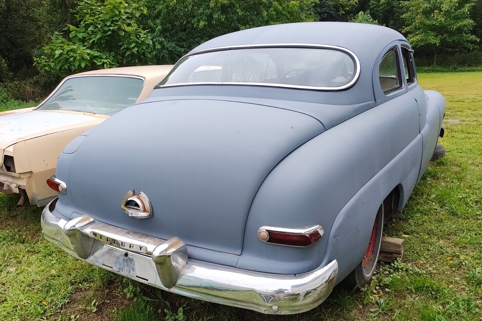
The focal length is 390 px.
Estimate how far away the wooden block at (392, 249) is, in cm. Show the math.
Edges: (390, 237), (390, 262)
Actual span ≈ 17.6 cm
Span in pixels = 262 - 237 = 25 px
Depth = focal length · actual span / span in pixels = 390 · 17.6 / 25 = 274.6 cm
